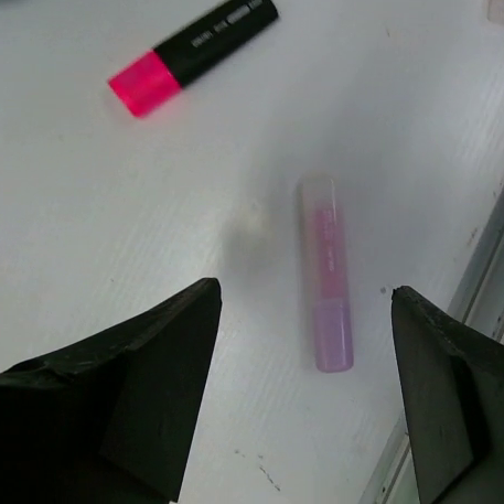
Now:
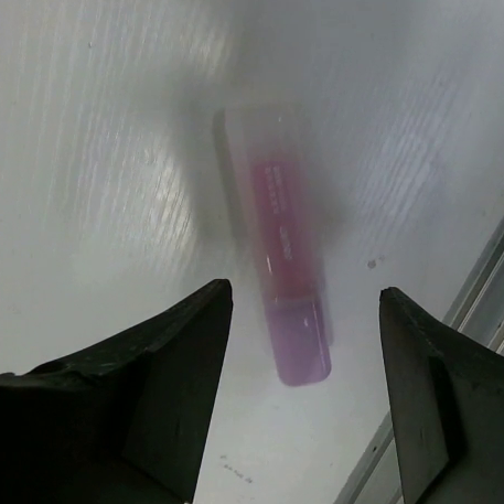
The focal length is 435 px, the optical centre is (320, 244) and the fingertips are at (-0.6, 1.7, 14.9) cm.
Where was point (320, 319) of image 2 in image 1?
[348, 321]
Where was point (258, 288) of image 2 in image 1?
[308, 295]
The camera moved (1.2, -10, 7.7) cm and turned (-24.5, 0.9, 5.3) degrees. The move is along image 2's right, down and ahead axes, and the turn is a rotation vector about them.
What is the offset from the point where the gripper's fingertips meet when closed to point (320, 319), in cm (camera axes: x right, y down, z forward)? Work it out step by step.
Match in image 1: (348, 321)
Lens distortion: small
Without the rotation = (348, 321) rotated by (24.5, -0.9, -5.3) degrees = (340, 129)
Shift in y = 129 − 319 = -190 px
Pixels from centre = 129 − 244 = -115 px
Depth = (focal length × move down − pixels from centre × move ahead) / shift = (435 × (-10) − (-115) × 7.7) / (-190) = (-4350 − (-885.5)) / (-190) = -3464.5 / (-190) = 18.2 cm
Right of the camera = (x − centre x) × depth / focal length = (320 − 320) × 18.2 / 435 = 0.0 cm
Down from the camera = (y − centre y) × depth / focal length = (319 − 244) × 18.2 / 435 = 3.1 cm
From the fingertips = (right, down, depth) − fingertips = (0.0, 3.1, 18.2) − (-0.6, 1.7, 14.9) = (0.6, 1.4, 3.3) cm
If I closed now, would that point be between the fingertips? no
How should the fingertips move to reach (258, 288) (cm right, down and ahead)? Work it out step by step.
Match in image 1: (308, 295)
Lens distortion: small
Without the rotation = (308, 295) rotated by (24.5, -0.9, -5.3) degrees = (296, 106)
Shift in y = 106 − 288 = -182 px
Pixels from centre = 106 − 244 = -138 px
Depth = (focal length × move down − pixels from centre × move ahead) / shift = (435 × (-10) − (-138) × 7.7) / (-182) = (-4350 − (-1062.6)) / (-182) = -3287.4 / (-182) = 18.1 cm
Right of the camera = (x − centre x) × depth / focal length = (258 − 320) × 18.1 / 435 = -2.6 cm
Down from the camera = (y − centre y) × depth / focal length = (288 − 244) × 18.1 / 435 = 1.8 cm
From the fingertips = (right, down, depth) − fingertips = (-2.6, 1.8, 18.1) − (-0.6, 1.7, 14.9) = (-2.0, 0.1, 3.2) cm
If I closed now, would that point be between the fingertips? no
